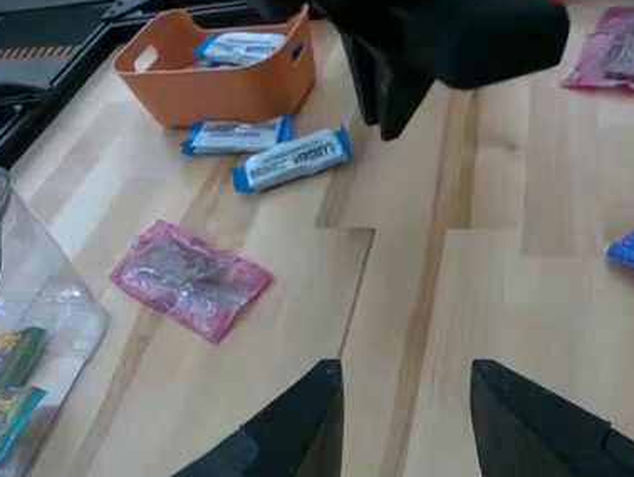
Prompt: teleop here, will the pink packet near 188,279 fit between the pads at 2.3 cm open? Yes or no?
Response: no

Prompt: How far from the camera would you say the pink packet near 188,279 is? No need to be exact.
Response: 35 cm

